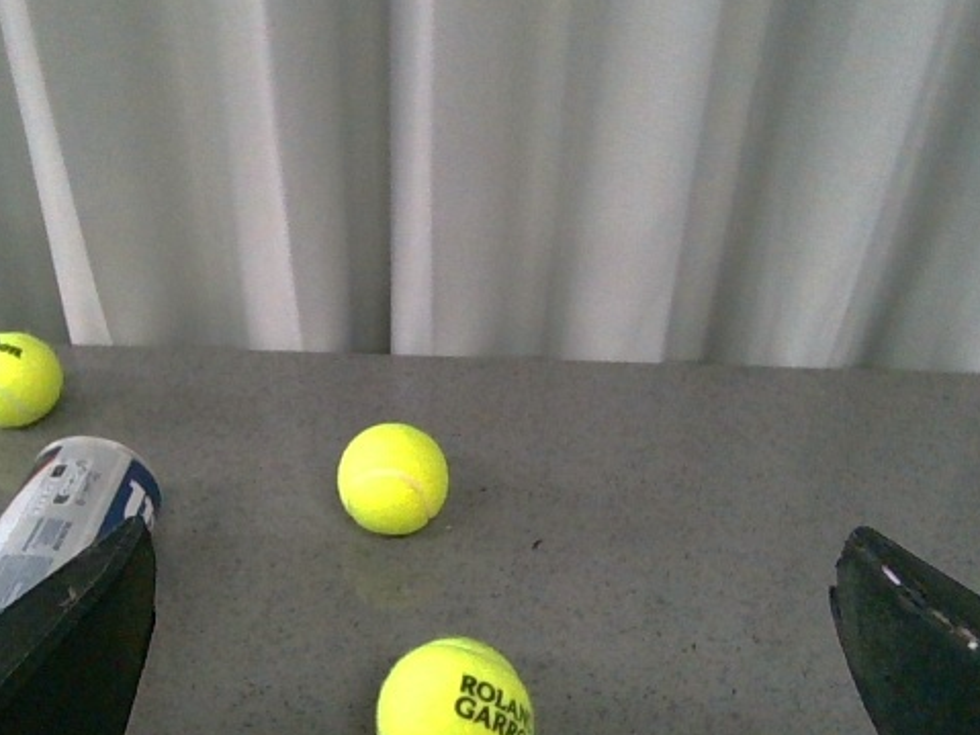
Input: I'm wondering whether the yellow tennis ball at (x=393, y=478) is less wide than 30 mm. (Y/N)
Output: N.
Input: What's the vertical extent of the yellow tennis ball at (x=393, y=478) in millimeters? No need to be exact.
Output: About 64 mm.
